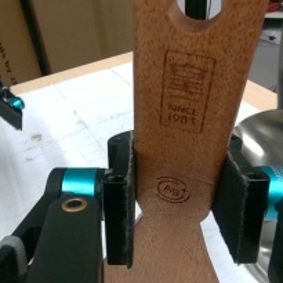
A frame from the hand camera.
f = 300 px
[request] So is the ladle @ (274, 135) further from the camera than 10 cm, would you say?
[reply] Yep
[request] Need to know if the surface at (69, 45) is further from the camera than the spatula @ (180, 104).
[reply] Yep
[request] How much is the distance from the ladle @ (274, 135) to the spatula @ (180, 104) (cm)?
[reply] 17 cm
[request] Which object lies further away from the lens, the surface at (39, 86) or the surface at (129, 236)?
[reply] The surface at (39, 86)
[request] How much extra depth does the surface at (90, 69) have over the surface at (37, 100) (cm)?
[reply] 13 cm
[request] What's the range from the camera to the surface at (170, 67) (cm)?
[reply] 7 cm
[request] Camera-to-surface at (163, 57) range (cm)?
[reply] 7 cm
